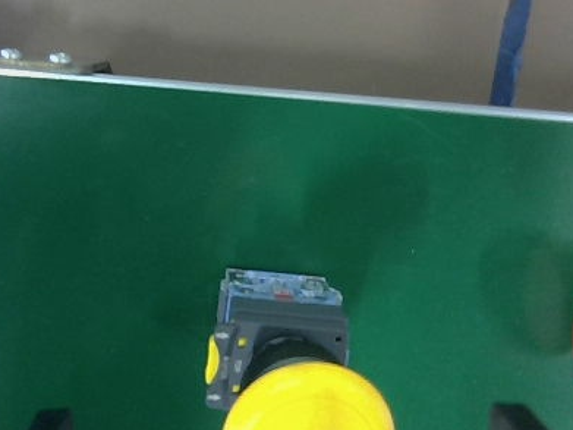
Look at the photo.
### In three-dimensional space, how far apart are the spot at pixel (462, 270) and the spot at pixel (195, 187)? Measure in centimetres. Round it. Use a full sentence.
The actual distance between the spot at pixel (462, 270) and the spot at pixel (195, 187) is close to 9 centimetres.

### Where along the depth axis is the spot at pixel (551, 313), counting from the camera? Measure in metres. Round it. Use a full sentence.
The spot at pixel (551, 313) lies at roughly 0.24 metres from the camera.

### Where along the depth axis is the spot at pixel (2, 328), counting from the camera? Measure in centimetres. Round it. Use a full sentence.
Along the camera's viewing axis, the spot at pixel (2, 328) is 21 centimetres out.

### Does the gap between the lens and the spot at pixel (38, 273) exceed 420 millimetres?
no

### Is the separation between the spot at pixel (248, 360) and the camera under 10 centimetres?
no

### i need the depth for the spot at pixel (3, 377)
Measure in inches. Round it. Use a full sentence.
The range from the camera to the spot at pixel (3, 377) is 8 inches.

